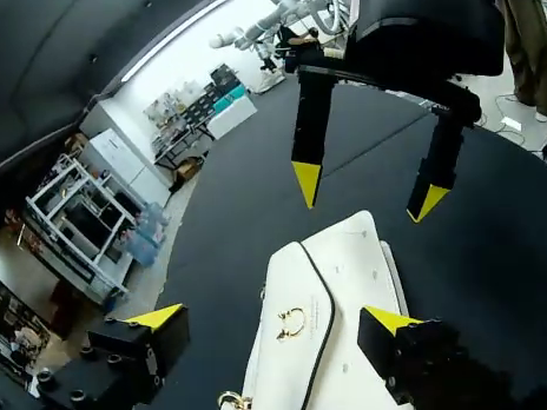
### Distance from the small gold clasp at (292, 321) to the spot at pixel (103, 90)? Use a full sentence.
The distance separating the spot at pixel (103, 90) and the small gold clasp at (292, 321) is roughly 563.6 centimetres.

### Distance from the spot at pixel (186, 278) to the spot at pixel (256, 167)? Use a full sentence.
The distance separating the spot at pixel (256, 167) and the spot at pixel (186, 278) is roughly 36.5 centimetres.

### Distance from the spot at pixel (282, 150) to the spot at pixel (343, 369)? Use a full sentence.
The distance separating the spot at pixel (343, 369) and the spot at pixel (282, 150) is roughly 60.9 centimetres.

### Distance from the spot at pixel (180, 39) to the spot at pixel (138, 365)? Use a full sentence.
The distance separating the spot at pixel (138, 365) and the spot at pixel (180, 39) is roughly 567.4 centimetres.

